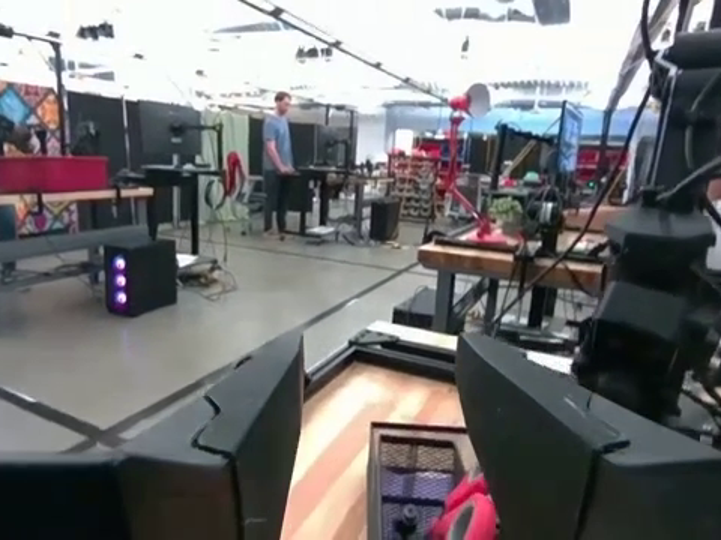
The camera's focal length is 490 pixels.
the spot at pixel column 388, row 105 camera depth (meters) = 5.46
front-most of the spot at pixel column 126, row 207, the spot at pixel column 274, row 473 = spot at pixel column 274, row 473
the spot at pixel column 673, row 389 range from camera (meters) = 0.32
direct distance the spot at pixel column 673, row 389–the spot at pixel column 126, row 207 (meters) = 3.98
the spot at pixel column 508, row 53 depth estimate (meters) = 4.97
